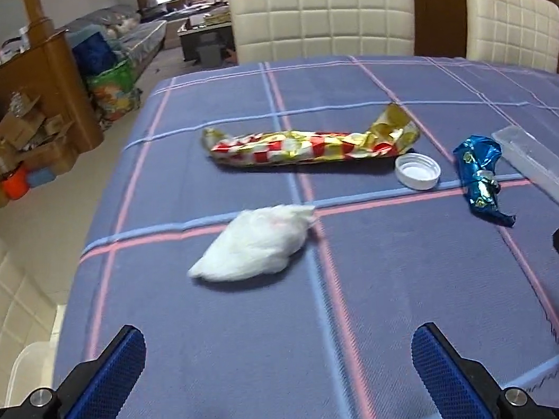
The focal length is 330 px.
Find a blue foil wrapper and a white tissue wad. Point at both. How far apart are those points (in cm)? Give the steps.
Blue foil wrapper: at (478, 154), depth ~ 22.9 cm
White tissue wad: at (259, 241), depth ~ 19.7 cm
Offset across the image ~ 19.1 cm
Depth offset = 22.9 - 19.7 = 3.2 cm
Total distance = sqrt(offset across the image**2 + depth offset**2) = sqrt(19.1**2 + 3.2**2) = 19.4 cm
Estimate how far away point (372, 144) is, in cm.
26.7
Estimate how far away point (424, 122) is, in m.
0.330
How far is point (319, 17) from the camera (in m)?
0.554
